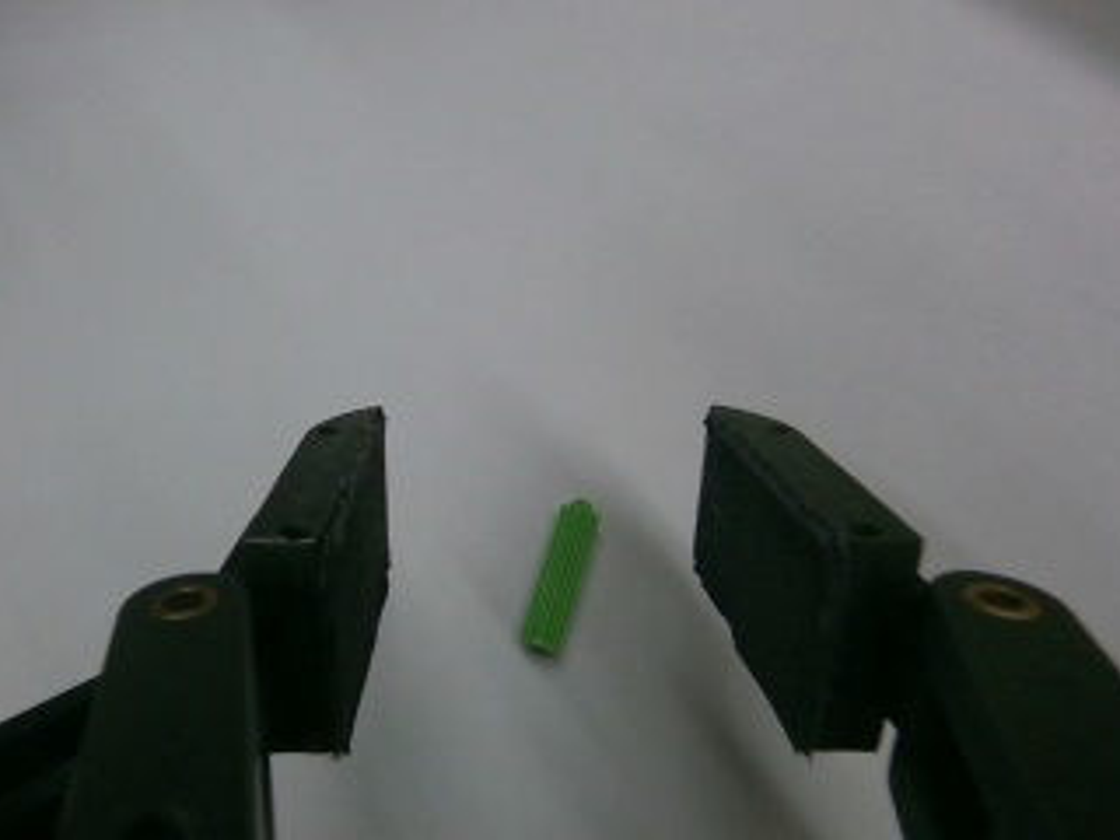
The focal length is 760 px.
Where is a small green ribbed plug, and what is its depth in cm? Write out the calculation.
Pixel: (565, 579)
Edge pixels: (537, 654), (586, 500)
Apparent size = √((586 − 537)² + (654 − 500)²) = 162 px
Real size ≈ 2.6 cm
Depth = focal length × real size / apparent size = 760 × 2.6 / 162 = 12.2 cm
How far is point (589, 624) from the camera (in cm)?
12.2
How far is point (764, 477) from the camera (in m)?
0.083
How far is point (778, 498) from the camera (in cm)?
7.9
